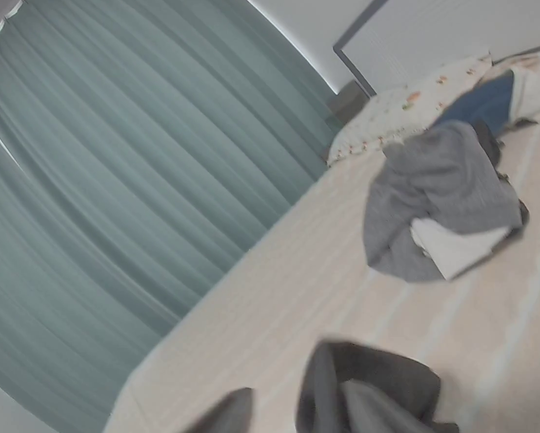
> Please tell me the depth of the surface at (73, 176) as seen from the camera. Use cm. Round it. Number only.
127
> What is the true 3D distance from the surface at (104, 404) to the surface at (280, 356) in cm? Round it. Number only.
192
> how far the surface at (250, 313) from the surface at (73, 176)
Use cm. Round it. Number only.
137
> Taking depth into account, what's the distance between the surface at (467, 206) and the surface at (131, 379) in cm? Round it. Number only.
144
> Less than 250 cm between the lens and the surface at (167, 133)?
Yes.
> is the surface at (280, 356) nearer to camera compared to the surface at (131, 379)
Yes.
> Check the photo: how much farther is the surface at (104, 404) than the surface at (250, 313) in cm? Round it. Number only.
74
